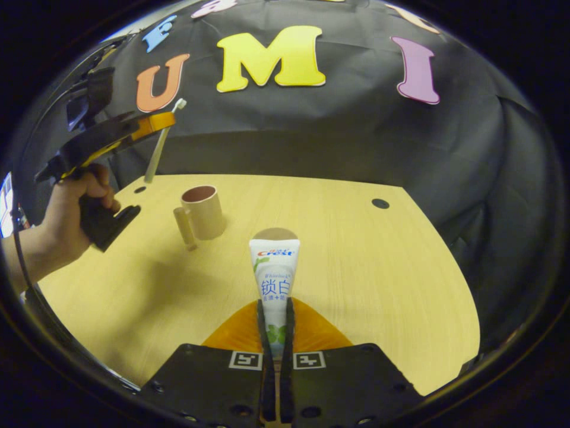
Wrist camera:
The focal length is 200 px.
(1) What is the depth value of the spot at column 265, row 232 (centimetres)? A rough figure will do. Answer in JSON.
Solution: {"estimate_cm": 38}
(2) Need to know if the counter at column 350, row 249 is further from the camera than the spot at column 320, row 213. Answer in JSON.
Solution: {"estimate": false}
(3) Along the optical axis, what's the offset from the spot at column 326, row 347 to the spot at column 264, row 282 (centimetres)? A rough figure will do. Answer in JSON.
Solution: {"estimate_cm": 7}
(4) Could you estimate how far the spot at column 303, row 117 is from the camera (centimetres)? A rough figure will do. Answer in JSON.
Solution: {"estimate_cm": 48}
